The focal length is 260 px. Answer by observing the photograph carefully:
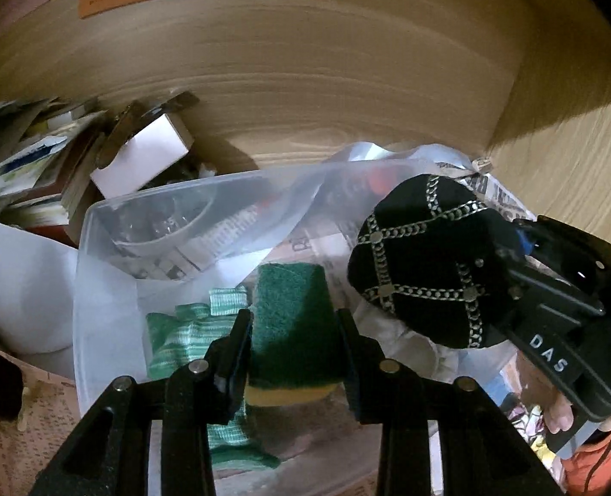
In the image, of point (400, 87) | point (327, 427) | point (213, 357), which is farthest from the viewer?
point (400, 87)

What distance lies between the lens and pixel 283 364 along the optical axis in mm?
90

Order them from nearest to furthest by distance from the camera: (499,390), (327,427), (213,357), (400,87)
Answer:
(213,357), (327,427), (499,390), (400,87)

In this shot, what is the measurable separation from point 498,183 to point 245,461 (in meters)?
0.46

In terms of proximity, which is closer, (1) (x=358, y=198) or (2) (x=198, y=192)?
(2) (x=198, y=192)

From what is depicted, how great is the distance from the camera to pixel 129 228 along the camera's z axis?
14.2 cm

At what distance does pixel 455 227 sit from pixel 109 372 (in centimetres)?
18.2

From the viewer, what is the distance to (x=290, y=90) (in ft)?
0.69

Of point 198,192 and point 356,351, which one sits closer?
point 356,351

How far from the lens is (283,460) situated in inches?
4.42

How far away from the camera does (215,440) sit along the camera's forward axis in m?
0.10

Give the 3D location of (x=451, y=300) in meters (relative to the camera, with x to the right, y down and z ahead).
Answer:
(0.071, 0.025, 0.111)

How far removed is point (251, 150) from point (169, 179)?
0.10 metres

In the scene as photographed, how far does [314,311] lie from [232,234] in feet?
0.35

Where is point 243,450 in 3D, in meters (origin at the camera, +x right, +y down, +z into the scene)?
(-0.029, 0.097, 0.096)

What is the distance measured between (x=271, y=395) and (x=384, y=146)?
11.61 inches

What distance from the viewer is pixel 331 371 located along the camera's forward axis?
92 millimetres

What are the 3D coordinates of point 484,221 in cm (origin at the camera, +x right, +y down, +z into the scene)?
(9.3, -1.4, 11.2)

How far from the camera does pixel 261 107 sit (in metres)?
0.22

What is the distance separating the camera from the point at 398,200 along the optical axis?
148mm

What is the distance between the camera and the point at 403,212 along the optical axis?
14.3cm

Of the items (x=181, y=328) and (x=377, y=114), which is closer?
(x=181, y=328)

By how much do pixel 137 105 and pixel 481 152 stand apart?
1.509ft
